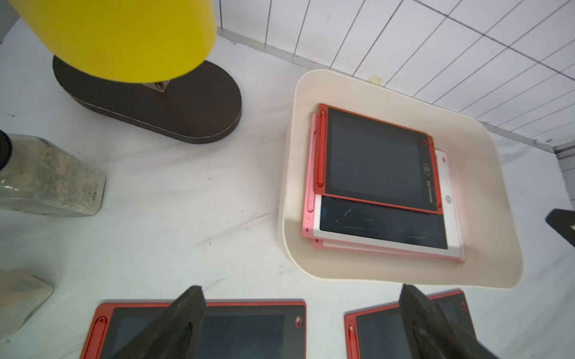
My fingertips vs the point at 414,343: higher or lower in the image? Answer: The fingertips are higher in the image.
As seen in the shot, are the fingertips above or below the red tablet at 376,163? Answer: The fingertips appear below the red tablet at 376,163 in the shot.
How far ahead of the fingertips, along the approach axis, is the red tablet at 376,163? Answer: It's 244 millimeters.
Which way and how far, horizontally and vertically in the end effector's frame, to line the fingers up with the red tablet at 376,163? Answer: Move 131 millimeters right and 39 millimeters down.
